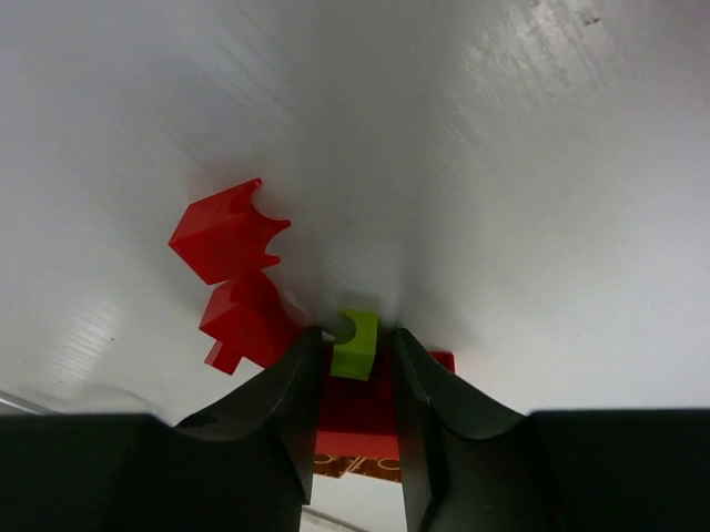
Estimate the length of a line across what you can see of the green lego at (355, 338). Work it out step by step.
Physical size ~ 2.1 cm
Edges: (350, 378), (360, 312)
Apparent size = sqrt((360 - 350)**2 + (378 - 312)**2) = 67 px
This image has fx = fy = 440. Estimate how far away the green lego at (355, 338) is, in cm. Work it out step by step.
Distance from the camera = focal length * physical size / apparent size = 440 * 2.1 / 67 = 13.8 cm
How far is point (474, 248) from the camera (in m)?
0.117
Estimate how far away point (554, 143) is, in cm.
9.4
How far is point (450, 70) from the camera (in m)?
0.085
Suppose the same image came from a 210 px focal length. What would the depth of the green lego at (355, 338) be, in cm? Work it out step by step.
Distance from the camera = focal length * physical size / apparent size = 210 * 2.1 / 67 = 6.6 cm
